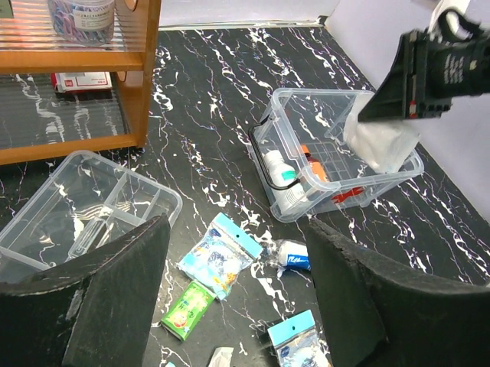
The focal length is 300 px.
Edge to edge, the packet near x=227, y=250 spans 0.064 m.
The vector from the green label near x=285, y=175 to the white-and-blue printed pack near x=295, y=339 has a length of 0.220 m.
Between the green label near x=285, y=175 and the white-and-blue printed pack near x=295, y=339, the nearer to the camera turns out to be the white-and-blue printed pack.
